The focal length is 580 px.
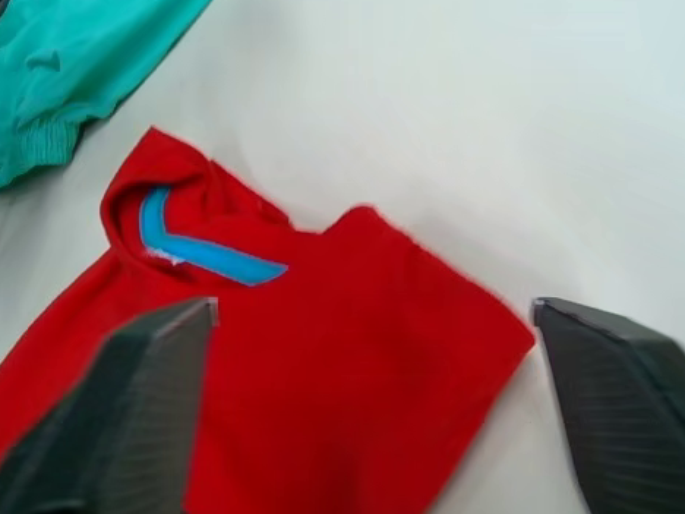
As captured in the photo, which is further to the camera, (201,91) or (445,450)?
(201,91)

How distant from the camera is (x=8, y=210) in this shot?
0.417m

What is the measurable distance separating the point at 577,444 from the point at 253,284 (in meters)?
0.129

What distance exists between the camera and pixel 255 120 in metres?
0.277

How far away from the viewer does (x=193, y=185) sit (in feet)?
0.812

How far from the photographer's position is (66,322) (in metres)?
0.261

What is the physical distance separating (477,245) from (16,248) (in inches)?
13.12

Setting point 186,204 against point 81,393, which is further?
point 186,204

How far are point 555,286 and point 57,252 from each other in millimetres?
299

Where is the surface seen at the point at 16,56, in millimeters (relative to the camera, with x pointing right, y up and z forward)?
(-229, 141, 399)

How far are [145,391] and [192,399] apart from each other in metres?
0.023

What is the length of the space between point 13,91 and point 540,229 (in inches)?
14.48

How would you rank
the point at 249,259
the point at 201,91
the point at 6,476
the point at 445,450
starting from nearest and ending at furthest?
the point at 6,476 < the point at 445,450 < the point at 249,259 < the point at 201,91

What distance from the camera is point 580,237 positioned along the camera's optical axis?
0.153 m

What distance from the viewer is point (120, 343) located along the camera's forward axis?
76mm

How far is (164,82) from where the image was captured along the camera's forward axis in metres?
0.357

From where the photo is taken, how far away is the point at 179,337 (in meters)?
0.084

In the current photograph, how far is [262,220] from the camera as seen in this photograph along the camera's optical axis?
219mm

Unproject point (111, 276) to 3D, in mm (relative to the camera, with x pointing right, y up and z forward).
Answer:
(-104, -9, 258)

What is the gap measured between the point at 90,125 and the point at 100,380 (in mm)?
367

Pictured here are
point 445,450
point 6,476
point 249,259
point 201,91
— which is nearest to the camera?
point 6,476

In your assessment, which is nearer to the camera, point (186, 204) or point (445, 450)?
point (445, 450)

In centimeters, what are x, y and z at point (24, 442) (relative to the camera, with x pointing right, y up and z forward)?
(-3.4, -2.0, 6.2)
